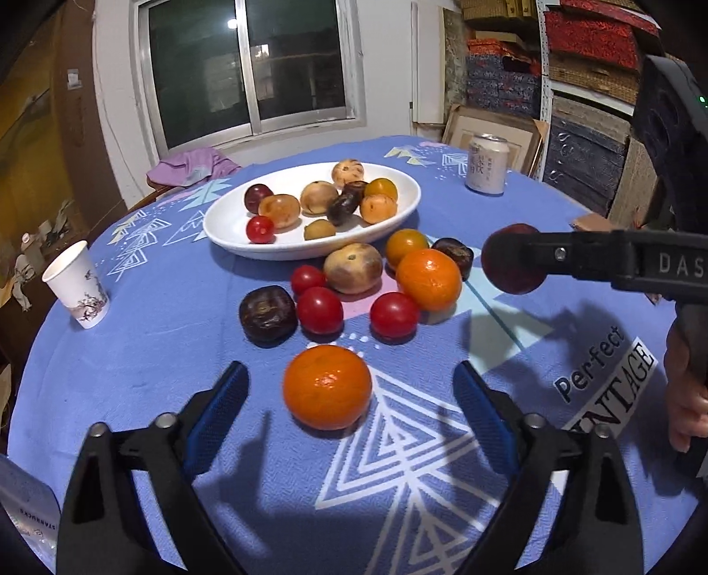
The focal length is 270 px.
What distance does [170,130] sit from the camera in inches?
41.45

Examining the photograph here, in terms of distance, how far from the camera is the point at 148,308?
223mm

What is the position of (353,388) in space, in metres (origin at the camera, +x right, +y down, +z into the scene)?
(0.002, 0.046, 0.123)

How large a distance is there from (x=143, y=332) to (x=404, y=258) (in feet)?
0.783

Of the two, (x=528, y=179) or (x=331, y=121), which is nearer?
(x=528, y=179)

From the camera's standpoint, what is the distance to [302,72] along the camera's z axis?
3.650 feet

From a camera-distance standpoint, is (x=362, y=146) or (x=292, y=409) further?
(x=362, y=146)

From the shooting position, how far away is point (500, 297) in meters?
0.199

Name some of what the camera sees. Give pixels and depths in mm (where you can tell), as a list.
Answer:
- paper cup [78,288]
- white oval plate [401,208]
- purple cloth [190,166]: 892 mm
- drink can [486,165]: 331 mm
- orange [428,280]: 169 mm

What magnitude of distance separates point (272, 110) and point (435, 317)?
4.906ft

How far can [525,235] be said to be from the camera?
0.345 ft

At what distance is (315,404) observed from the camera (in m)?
0.117

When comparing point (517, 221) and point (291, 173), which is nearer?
point (517, 221)

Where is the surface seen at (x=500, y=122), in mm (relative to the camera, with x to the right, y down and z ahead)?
(751, -841, 1010)

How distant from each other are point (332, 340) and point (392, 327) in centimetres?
4.4

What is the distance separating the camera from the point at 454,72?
3.789 feet

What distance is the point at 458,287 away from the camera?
17.3 centimetres

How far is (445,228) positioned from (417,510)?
270mm
